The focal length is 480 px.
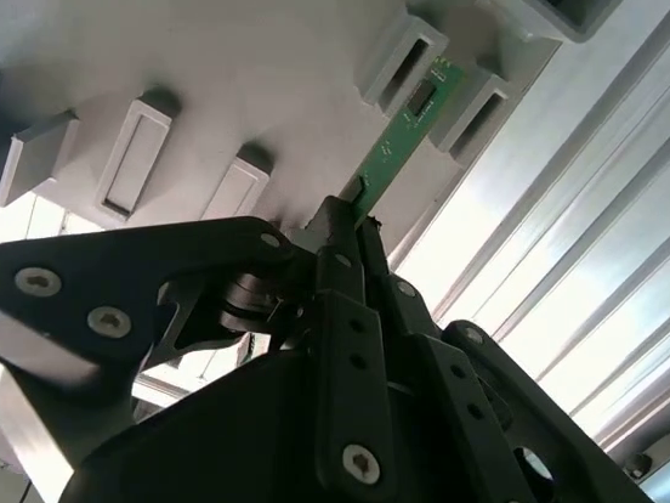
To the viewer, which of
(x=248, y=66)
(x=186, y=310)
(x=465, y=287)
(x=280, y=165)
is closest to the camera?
(x=186, y=310)

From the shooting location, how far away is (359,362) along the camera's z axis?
0.284 ft

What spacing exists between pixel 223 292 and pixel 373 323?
0.035m

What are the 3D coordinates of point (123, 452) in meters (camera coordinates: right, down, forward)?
(-0.027, 0.025, 0.059)

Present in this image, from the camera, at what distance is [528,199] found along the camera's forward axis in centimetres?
23.8

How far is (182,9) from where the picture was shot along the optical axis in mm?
188

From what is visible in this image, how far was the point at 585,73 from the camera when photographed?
209mm

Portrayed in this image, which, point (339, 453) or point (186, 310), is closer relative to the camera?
point (339, 453)

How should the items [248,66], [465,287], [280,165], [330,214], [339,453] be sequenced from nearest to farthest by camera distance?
[339,453]
[330,214]
[248,66]
[280,165]
[465,287]

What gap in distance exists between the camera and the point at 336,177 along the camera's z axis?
8.77 inches

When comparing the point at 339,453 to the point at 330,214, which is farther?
the point at 330,214

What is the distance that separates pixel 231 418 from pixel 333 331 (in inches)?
1.02

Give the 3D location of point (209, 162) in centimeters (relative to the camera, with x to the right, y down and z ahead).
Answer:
(-5.7, -4.1, 21.8)

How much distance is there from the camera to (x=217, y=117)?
0.208 meters

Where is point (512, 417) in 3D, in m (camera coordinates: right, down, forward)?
(0.040, 0.037, 0.108)

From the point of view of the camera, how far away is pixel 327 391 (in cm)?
7.4

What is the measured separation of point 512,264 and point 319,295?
7.11 inches

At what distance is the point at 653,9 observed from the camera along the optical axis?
0.198 m

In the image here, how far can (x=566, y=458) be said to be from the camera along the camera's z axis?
0.097m

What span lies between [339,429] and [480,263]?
20.2 centimetres

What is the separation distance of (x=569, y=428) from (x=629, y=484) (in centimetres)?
1.4

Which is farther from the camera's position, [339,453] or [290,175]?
[290,175]

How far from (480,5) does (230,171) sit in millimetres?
122
